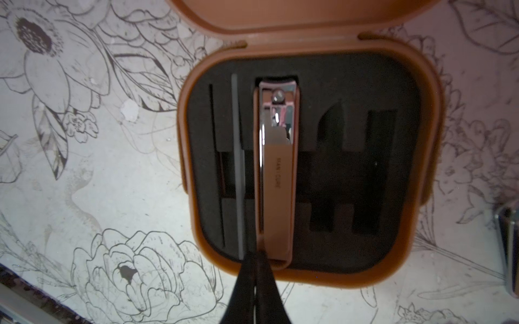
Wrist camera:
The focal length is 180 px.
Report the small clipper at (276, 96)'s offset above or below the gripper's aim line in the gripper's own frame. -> up 75 millimeters
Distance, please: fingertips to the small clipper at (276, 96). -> 78 millimeters
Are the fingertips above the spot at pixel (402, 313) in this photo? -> yes
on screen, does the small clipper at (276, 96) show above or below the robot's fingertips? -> above
